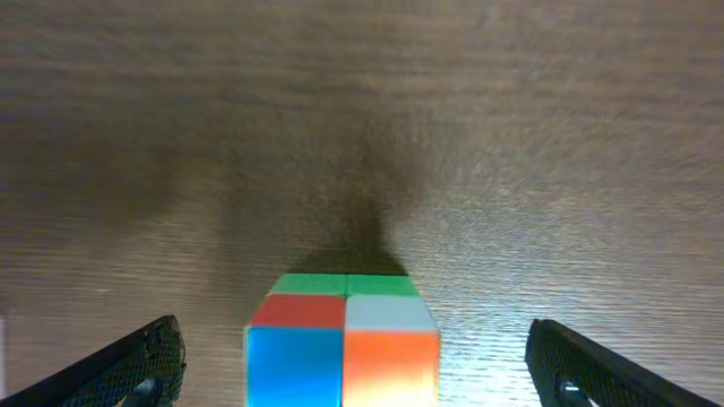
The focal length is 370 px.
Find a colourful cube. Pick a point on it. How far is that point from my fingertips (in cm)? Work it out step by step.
Where the fingertips would meet: at (357, 336), depth ≈ 9.5 cm
Colourful cube: at (343, 335), depth ≈ 9.2 cm
Ahead = object depth - fingertip depth = 9.2 - 9.5 = -0.3 cm
Right of the fingertips ≈ -0.4 cm
Down from the fingertips ≈ -0.1 cm
Total distance = √(ahead² + right² + down²) = √((-0.3)² + (-0.4)² + (-0.1)²) = 0.5 cm
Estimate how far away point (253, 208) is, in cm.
13.8
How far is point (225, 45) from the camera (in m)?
0.133
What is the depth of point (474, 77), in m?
0.135
